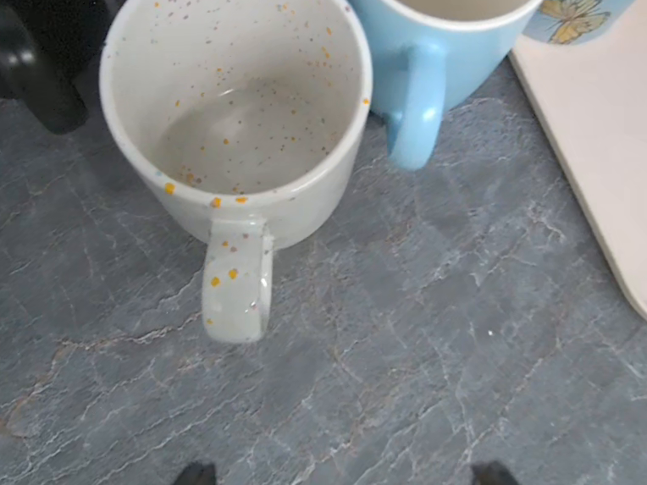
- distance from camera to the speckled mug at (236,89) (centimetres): 27
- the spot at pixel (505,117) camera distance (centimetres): 29
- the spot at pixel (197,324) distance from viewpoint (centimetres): 26
